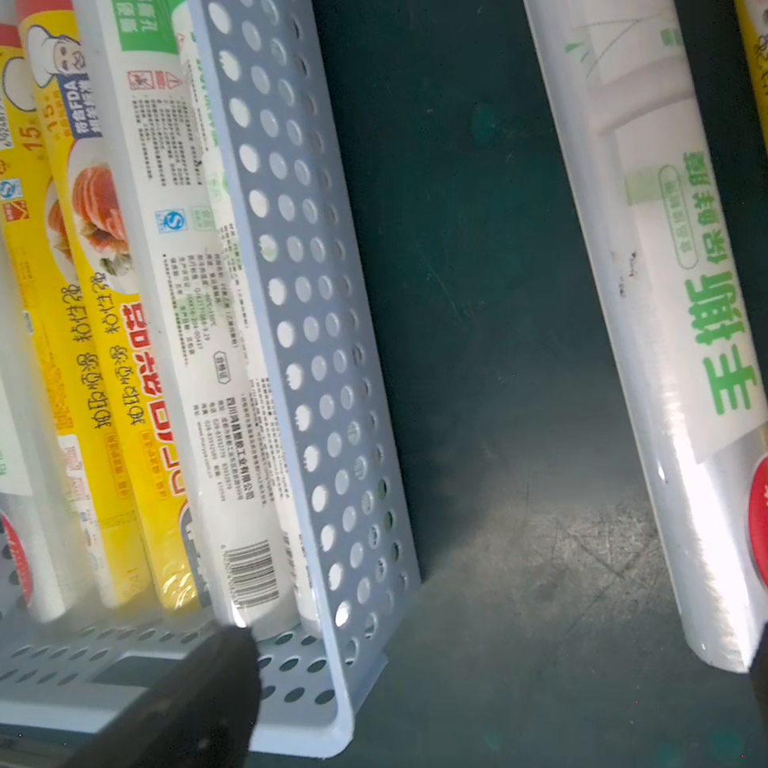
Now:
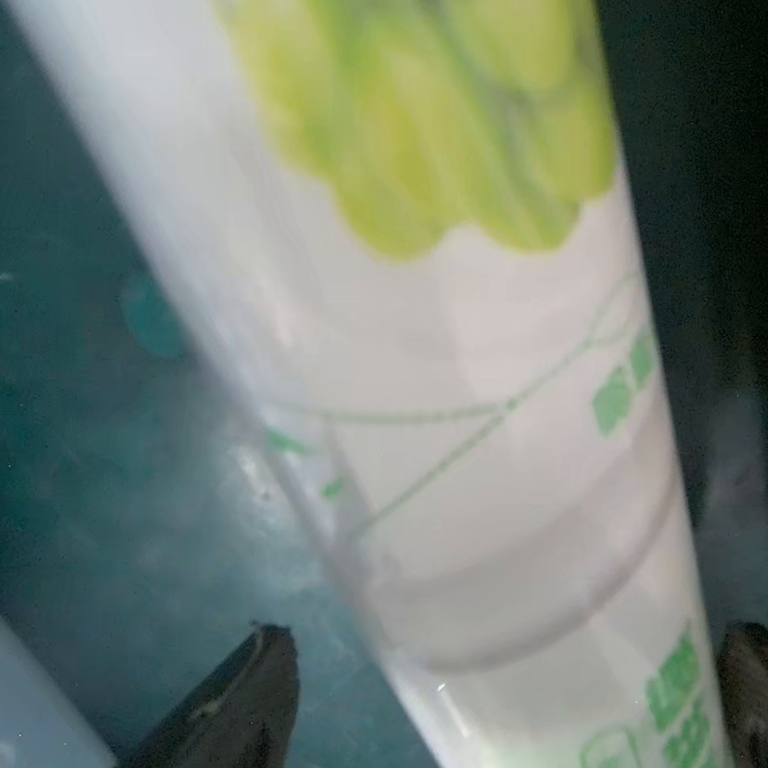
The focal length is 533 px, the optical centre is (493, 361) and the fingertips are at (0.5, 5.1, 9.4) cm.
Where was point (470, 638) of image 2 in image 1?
[618, 111]
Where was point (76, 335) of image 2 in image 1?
[450, 136]
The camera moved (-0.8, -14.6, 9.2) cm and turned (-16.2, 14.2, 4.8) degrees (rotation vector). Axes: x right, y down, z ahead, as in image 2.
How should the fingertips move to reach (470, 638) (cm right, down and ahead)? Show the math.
Same point in image 1: (618, 111)
Lens distortion: small, but non-square pixels can throw off triangulation
Estimated depth ≈ 5.5 cm
Right of the camera ≈ -0.2 cm
Down from the camera ≈ 2.7 cm
Offset = (right, down, depth) − fingertips = (-0.2, 2.7, 5.5) − (0.5, 5.1, 9.4) = (-0.7, -2.4, -3.9) cm
Would the fingertips close on that exact spot? no
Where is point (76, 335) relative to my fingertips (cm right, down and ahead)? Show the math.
Same point in image 1: (450, 136)
Lens distortion: small, but non-square pixels can throw off triangulation
Estimated depth ≈ 9.8 cm
Right of the camera = (x − centre x) × depth / focal length = (76 − 493) × 9.8 / 533 = -7.7 cm
Down from the camera = (y − centre y) × depth / focal length = (335 − 361) × 9.8 / 533 = -0.5 cm
Offset = (right, down, depth) − fingertips = (-7.7, -0.5, 9.8) − (0.5, 5.1, 9.4) = (-8.2, -5.6, 0.4) cm
Would the fingertips close on that exact spot? no
